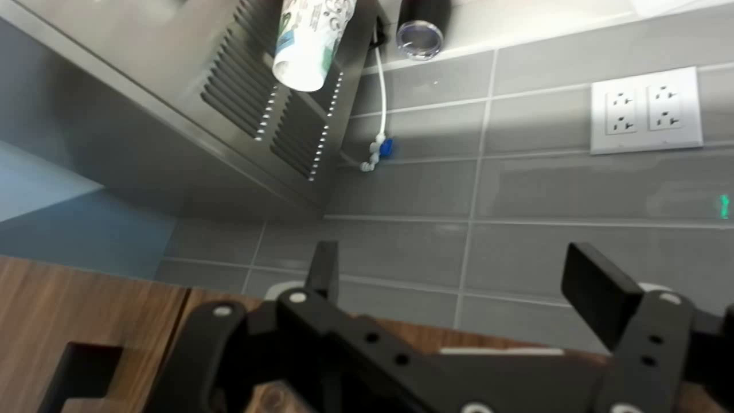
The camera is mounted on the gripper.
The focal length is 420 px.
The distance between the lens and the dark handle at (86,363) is 290 mm.
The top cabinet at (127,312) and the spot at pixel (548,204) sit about 506 mm from each other.
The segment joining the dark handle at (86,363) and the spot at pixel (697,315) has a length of 343 mm.
